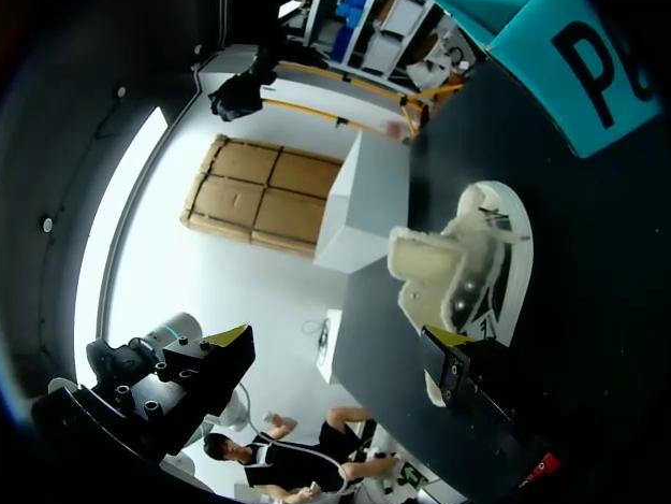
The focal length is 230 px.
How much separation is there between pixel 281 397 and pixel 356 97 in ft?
8.707

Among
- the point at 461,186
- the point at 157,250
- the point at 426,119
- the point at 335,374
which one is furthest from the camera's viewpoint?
the point at 426,119

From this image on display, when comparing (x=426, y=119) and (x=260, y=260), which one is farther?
(x=426, y=119)

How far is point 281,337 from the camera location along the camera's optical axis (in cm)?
147.6

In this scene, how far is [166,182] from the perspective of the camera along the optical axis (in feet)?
4.913

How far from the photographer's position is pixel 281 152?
1651mm

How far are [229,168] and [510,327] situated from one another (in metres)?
1.822

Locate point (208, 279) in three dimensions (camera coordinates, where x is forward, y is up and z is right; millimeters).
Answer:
(1430, -199, -900)

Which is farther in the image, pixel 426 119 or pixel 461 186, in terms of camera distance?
pixel 426 119

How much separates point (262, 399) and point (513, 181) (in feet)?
5.835

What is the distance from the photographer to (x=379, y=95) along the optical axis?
1.905m

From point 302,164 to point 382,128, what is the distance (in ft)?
3.519

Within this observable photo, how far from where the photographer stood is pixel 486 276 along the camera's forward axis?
0.170m

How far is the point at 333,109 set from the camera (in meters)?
1.977

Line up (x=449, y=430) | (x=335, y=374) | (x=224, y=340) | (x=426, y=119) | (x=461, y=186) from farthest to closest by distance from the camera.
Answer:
(x=426, y=119) > (x=335, y=374) > (x=461, y=186) > (x=449, y=430) > (x=224, y=340)

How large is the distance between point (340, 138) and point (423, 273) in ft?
6.508

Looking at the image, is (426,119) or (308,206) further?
(426,119)

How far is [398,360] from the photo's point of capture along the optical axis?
368 mm

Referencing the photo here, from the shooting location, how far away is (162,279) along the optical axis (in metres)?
1.330

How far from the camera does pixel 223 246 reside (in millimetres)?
1507

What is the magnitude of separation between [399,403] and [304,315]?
129.2 cm

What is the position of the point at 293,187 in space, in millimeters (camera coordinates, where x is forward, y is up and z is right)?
(1589, 468, -305)

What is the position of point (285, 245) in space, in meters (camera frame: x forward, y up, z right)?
(1.488, 0.043, -0.336)
